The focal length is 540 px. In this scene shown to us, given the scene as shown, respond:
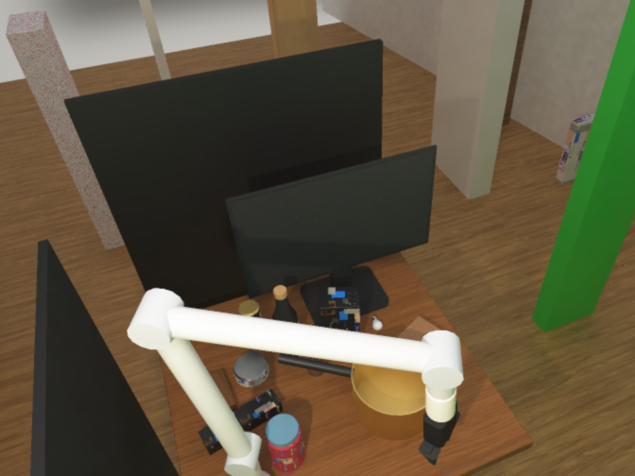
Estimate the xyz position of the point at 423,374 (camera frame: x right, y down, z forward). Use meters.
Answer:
(0.146, 0.188, 0.727)

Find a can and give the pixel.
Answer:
(250, 369)

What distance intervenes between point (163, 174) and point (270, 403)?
0.63 metres

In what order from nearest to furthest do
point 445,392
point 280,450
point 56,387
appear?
1. point 445,392
2. point 56,387
3. point 280,450

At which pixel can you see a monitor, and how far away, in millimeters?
[334,227], 1330 millimeters

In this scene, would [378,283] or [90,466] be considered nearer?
[90,466]

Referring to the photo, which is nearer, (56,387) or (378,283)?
(56,387)

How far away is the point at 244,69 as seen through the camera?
1283 millimetres

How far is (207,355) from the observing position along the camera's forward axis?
1.41m

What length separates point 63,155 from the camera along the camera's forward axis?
2.70 metres

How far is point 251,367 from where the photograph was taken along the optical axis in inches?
52.16

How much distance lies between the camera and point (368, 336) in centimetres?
74.3

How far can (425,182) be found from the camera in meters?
1.34

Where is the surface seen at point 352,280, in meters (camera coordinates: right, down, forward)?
(0.103, 0.125, 1.547)

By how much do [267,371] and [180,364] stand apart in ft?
1.86

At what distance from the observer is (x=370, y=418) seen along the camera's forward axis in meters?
1.16

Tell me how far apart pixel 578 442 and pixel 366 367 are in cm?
130.6

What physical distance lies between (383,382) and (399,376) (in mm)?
44

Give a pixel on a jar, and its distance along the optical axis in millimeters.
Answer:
(284,442), 1078 millimeters

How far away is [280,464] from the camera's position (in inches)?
44.60

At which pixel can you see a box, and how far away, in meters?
(247, 417), 1.222 meters
